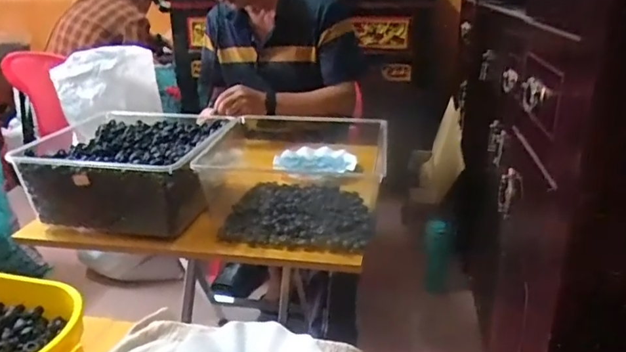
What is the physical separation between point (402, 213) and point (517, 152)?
716 mm

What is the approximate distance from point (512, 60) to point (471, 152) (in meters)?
0.34

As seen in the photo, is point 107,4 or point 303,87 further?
point 107,4

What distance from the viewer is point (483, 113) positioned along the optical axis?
4.980 feet

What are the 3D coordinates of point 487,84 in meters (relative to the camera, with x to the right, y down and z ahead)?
(0.491, -0.258, 1.456)

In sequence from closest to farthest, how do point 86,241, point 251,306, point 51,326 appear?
1. point 51,326
2. point 86,241
3. point 251,306

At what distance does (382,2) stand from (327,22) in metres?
0.20

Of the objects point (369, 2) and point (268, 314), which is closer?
point (268, 314)

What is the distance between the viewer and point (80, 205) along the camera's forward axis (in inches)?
33.81

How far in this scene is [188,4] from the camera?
1.95 meters

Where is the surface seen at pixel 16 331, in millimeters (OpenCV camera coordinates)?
(-299, 157, 520)

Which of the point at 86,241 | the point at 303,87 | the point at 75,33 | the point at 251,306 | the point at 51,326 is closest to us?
the point at 51,326

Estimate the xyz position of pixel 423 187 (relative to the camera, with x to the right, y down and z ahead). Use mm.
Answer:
(390, 41, 1823)

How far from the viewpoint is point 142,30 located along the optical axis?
230.9cm

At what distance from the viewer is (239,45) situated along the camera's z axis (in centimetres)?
150.6

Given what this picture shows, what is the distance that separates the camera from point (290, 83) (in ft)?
5.27

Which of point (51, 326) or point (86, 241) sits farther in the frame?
point (86, 241)

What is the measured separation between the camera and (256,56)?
1.52m

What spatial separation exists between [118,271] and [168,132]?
0.86 m

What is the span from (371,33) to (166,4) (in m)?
0.91

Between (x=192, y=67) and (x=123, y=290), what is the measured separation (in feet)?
2.83

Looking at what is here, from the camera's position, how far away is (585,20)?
2.563 ft

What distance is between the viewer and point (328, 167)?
45.30 inches
